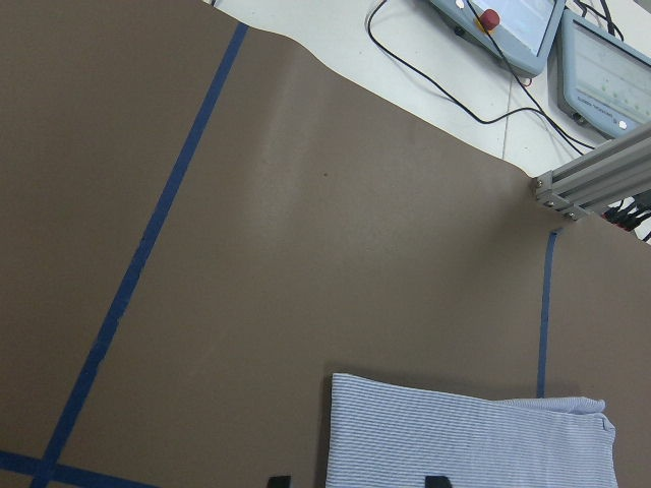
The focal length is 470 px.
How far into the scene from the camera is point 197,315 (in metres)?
0.359

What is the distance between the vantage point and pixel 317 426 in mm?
372

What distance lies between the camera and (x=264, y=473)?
0.346 metres

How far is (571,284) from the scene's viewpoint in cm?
53.6

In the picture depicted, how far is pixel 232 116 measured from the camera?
419mm

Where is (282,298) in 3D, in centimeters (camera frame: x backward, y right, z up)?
(-39.0, -3.6, -4.3)

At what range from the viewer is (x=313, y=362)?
38.6cm

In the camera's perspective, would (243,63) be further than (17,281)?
Yes

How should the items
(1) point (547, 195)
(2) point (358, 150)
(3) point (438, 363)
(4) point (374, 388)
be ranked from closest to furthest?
(4) point (374, 388) < (3) point (438, 363) < (2) point (358, 150) < (1) point (547, 195)

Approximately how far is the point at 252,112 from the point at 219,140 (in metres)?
0.046

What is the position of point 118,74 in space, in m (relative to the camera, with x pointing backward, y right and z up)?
(-0.388, -0.170, 0.141)

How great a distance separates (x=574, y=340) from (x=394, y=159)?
0.908ft

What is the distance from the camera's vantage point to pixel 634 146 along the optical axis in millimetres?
443

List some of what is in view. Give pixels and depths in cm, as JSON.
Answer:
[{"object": "striped shirt", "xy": [468, 441], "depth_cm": 42.1}]

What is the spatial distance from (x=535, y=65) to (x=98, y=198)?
69.0 centimetres

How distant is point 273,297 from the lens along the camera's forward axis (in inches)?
15.25

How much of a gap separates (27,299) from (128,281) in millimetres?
64

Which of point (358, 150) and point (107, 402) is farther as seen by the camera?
point (358, 150)
